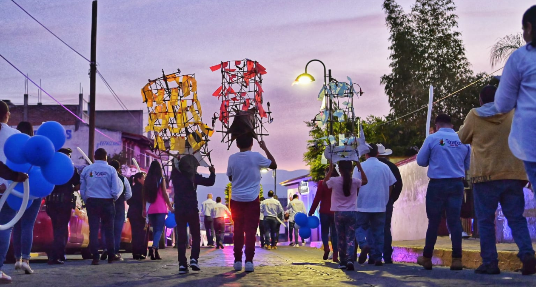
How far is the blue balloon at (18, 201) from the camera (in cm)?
758.6
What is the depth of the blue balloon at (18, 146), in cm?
701.2
